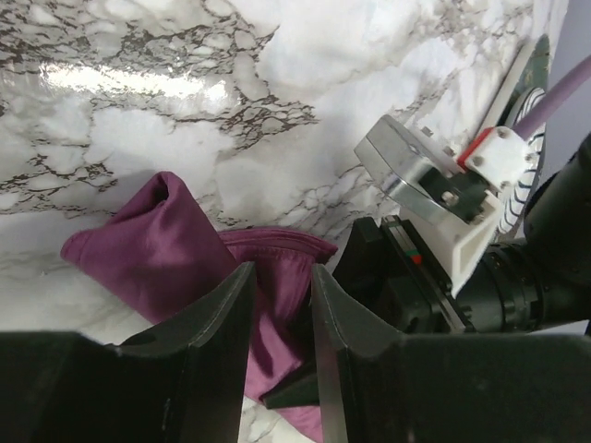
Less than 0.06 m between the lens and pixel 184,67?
No.
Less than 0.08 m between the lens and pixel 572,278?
No.
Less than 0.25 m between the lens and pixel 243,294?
Yes.
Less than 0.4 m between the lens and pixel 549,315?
Yes.
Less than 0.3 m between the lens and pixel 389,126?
Yes.
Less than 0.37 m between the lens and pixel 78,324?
Yes.
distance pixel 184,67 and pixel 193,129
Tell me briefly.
Just about 0.026 m.
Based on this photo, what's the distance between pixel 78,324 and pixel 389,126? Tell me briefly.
That's roughly 0.157 m.
